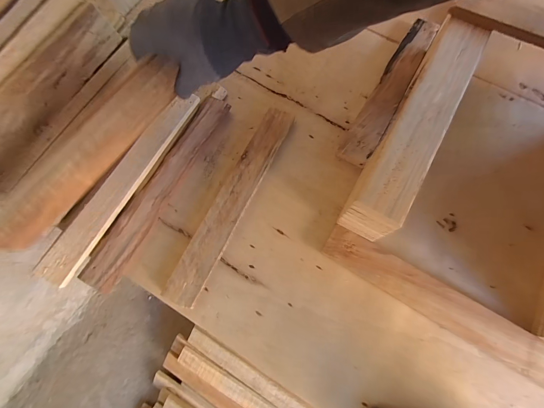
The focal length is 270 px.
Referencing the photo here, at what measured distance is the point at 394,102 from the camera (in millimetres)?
466

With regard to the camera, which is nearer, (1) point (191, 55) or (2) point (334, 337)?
(1) point (191, 55)

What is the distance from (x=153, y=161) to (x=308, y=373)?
377 mm

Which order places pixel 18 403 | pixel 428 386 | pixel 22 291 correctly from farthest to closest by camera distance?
pixel 18 403 → pixel 22 291 → pixel 428 386

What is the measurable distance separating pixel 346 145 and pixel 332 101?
107 millimetres

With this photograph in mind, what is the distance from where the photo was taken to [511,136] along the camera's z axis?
458 mm

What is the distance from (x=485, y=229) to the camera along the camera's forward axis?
413 millimetres

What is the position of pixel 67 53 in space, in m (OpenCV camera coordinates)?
(-0.282, -0.208, 0.369)

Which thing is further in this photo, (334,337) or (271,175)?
(271,175)

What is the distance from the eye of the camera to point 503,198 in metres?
0.425

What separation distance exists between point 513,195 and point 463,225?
9.9 cm

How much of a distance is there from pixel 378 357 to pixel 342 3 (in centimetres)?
41.7

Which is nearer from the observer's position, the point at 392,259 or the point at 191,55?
the point at 191,55

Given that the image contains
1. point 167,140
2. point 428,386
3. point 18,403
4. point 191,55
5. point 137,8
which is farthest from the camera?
point 18,403

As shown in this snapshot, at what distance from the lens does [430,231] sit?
16.15 inches

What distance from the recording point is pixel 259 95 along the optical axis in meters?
0.494

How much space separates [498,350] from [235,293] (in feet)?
1.146

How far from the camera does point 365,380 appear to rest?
1.135 ft

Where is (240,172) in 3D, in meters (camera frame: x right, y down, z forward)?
(-0.051, -0.050, 0.427)

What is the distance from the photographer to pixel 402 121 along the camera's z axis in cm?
33.7

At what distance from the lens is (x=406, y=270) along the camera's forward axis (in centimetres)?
37.4

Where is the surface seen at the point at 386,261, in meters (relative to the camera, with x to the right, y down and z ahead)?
(0.162, 0.081, 0.378)

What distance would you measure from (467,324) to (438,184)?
0.204m
